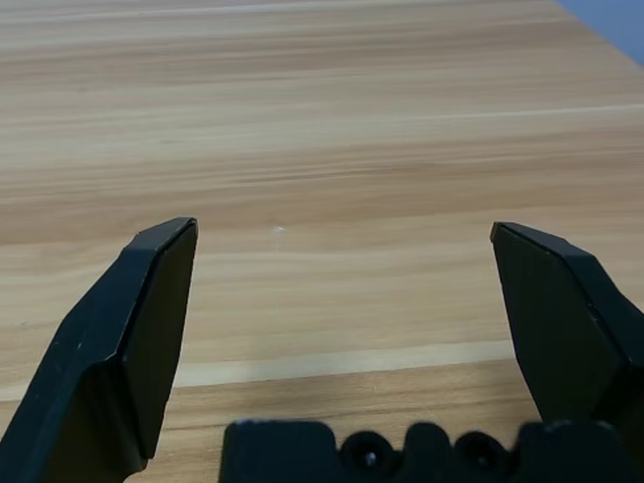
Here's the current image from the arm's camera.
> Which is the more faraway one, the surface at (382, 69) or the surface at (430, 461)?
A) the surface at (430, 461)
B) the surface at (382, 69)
B) the surface at (382, 69)
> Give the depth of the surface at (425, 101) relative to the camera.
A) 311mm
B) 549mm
A) 311mm
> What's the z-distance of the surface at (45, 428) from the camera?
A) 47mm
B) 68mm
B) 68mm
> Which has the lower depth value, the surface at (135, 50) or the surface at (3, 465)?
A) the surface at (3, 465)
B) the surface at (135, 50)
A) the surface at (3, 465)
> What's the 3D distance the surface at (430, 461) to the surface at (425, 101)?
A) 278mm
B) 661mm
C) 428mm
A) 278mm
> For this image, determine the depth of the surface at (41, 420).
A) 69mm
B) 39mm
A) 69mm
